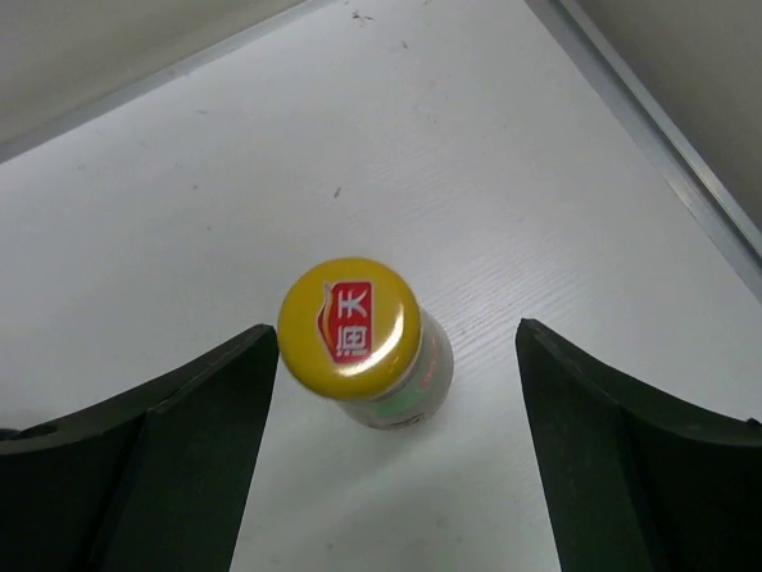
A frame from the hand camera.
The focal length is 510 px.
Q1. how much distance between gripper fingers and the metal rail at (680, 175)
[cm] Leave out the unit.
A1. 26.9

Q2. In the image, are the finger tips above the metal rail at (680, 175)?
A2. no

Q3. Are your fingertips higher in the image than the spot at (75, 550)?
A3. yes

